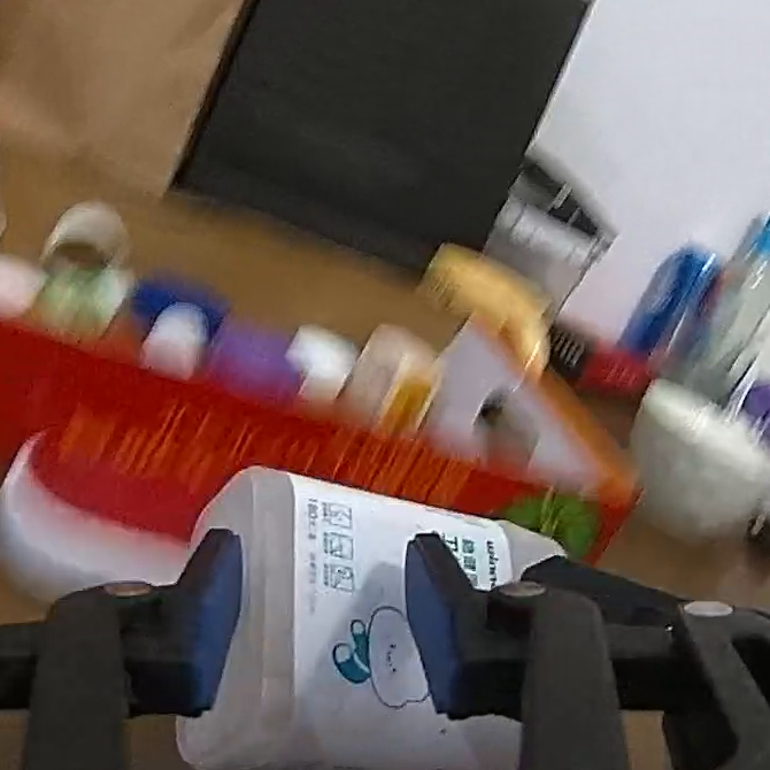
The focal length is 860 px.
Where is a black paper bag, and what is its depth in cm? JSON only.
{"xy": [392, 70], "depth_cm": 66.3}
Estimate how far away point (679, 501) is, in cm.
53.1
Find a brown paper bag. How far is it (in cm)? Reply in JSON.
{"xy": [105, 36], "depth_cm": 66.2}
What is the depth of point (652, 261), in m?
0.88
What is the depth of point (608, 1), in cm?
77.0
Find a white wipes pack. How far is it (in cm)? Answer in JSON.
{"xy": [335, 610], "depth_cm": 13.6}
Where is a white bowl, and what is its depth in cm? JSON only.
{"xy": [697, 472], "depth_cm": 51.7}
